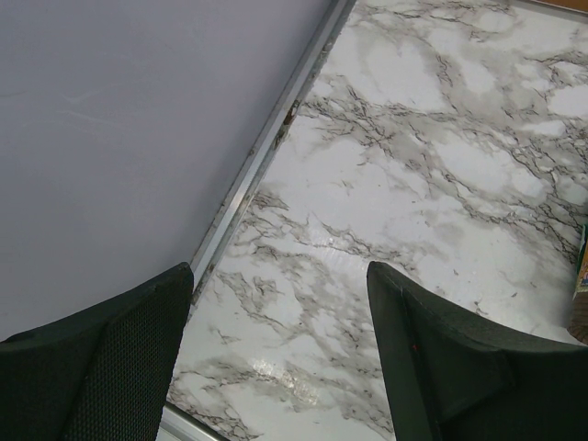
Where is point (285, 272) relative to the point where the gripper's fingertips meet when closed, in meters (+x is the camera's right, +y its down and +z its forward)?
(-0.005, 0.029, 0.218)

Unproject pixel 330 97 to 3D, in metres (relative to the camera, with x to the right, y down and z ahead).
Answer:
(0.037, -0.142, 0.402)

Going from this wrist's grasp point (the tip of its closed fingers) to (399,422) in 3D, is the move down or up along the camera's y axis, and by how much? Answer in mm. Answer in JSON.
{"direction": "down", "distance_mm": 41}

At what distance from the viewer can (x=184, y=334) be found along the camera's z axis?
0.37 metres

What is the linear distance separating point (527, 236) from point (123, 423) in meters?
0.37

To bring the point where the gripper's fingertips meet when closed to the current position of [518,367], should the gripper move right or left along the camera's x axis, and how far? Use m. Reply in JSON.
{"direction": "right", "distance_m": 0.039}

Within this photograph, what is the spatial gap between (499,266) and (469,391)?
32.0 cm

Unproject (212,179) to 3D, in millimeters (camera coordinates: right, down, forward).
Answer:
(-88, -48, 374)

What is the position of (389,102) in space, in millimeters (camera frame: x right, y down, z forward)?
(100, -134, 391)

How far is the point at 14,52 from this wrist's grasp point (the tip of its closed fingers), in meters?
0.15

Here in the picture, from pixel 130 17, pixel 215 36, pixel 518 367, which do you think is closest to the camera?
pixel 518 367

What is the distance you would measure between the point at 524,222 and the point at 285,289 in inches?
9.56

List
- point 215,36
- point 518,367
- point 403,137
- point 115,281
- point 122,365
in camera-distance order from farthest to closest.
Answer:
1. point 403,137
2. point 115,281
3. point 215,36
4. point 122,365
5. point 518,367

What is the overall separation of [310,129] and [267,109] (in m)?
0.06

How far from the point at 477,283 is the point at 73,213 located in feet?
1.11

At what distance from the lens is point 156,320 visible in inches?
4.29

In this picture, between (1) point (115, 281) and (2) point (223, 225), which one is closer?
(1) point (115, 281)

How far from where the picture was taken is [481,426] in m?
0.07

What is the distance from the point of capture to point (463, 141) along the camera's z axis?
37.2 cm

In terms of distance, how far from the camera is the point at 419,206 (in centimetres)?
36.3

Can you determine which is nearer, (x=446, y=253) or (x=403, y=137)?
(x=446, y=253)

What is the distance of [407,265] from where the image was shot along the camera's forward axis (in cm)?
35.3

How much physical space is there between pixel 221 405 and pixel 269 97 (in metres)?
0.33

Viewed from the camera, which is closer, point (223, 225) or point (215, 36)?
point (215, 36)

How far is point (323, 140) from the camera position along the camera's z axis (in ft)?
1.29

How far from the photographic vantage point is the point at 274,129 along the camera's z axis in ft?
1.37

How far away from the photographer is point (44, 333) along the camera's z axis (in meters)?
0.08
